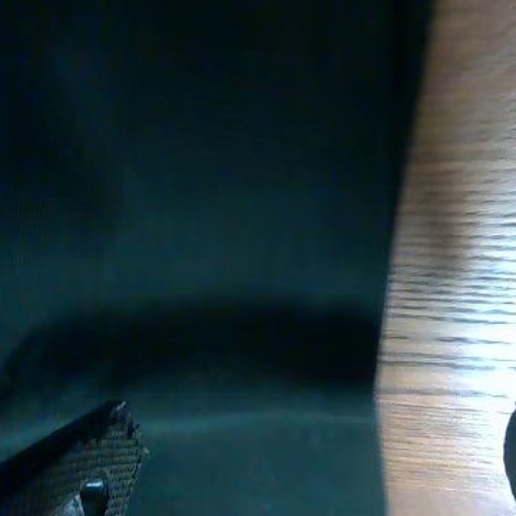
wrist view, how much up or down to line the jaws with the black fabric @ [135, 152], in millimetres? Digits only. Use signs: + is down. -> -47
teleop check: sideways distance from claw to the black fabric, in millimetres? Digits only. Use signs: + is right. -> -45
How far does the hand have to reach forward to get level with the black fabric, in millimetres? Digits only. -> 40
